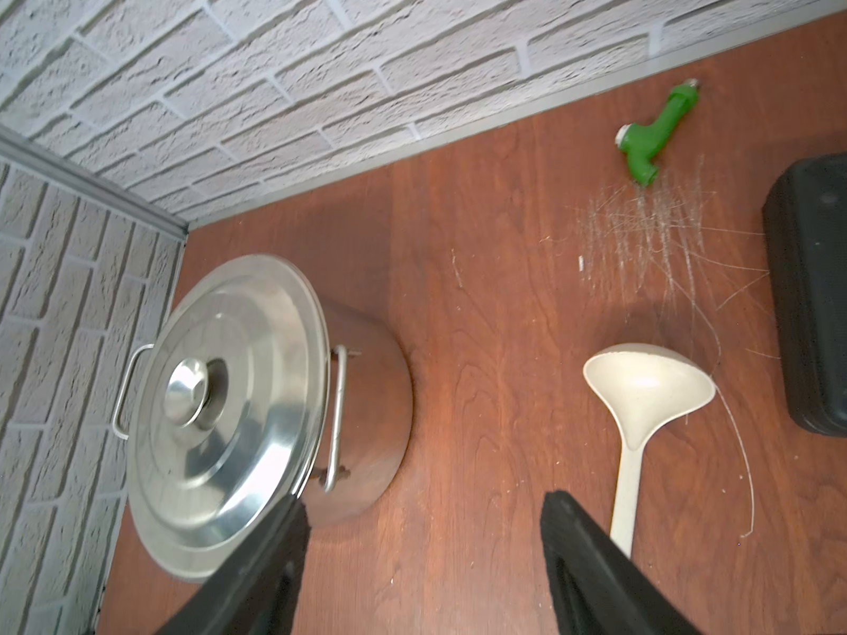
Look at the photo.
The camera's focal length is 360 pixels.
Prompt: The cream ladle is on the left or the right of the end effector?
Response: right

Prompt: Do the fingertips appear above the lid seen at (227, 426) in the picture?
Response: no

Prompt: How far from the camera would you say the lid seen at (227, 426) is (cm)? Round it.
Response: 30 centimetres

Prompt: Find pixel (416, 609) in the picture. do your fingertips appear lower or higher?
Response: higher

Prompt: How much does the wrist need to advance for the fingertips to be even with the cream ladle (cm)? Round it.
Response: 17 centimetres

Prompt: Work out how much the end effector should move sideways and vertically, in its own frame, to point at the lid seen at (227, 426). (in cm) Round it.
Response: 17 centimetres left, 13 centimetres down

